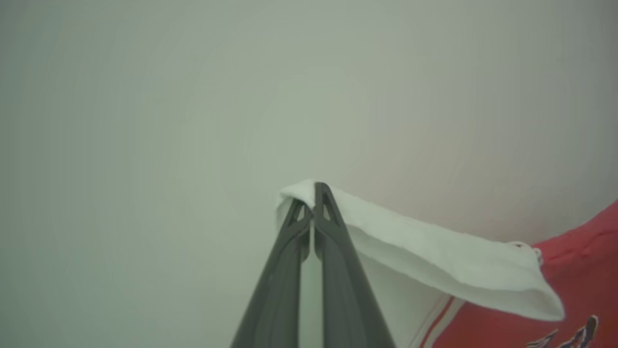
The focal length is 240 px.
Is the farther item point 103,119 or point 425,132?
point 425,132

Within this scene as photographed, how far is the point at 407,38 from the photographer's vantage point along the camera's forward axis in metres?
0.267

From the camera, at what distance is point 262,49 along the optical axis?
9.80 inches

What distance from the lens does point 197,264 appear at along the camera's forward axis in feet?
0.911

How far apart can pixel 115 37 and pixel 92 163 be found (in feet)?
0.430

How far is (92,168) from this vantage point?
241 millimetres

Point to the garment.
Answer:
(579, 290)

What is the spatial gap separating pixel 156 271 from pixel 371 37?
1.205 feet

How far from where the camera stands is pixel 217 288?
0.940 ft

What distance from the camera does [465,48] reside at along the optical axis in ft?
0.915

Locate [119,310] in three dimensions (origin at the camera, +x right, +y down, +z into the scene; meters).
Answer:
(-0.226, 0.149, 0.265)

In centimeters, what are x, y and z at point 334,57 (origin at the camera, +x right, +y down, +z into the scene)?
(2.8, -14.2, 26.0)

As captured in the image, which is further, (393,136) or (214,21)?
(393,136)

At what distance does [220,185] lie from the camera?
26.9 cm

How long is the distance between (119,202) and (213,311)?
0.171 m

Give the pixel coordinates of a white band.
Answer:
(434, 256)

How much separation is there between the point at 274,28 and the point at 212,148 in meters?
0.146

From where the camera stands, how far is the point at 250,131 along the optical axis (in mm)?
262

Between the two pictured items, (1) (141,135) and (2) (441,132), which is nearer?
(1) (141,135)
